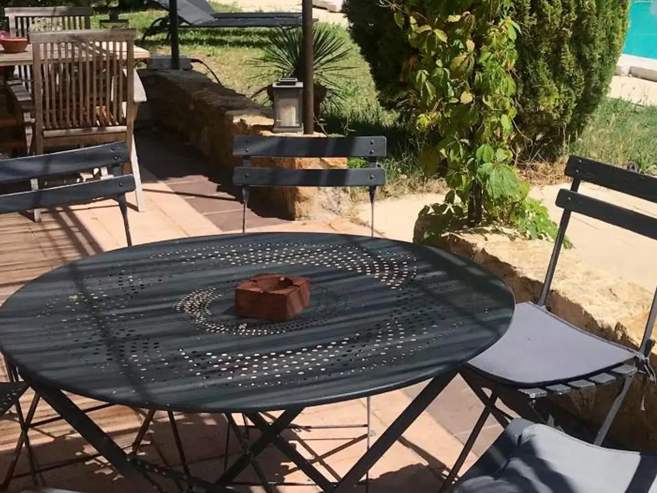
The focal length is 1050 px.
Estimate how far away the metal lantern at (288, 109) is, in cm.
601.2
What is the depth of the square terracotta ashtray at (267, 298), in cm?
238.5
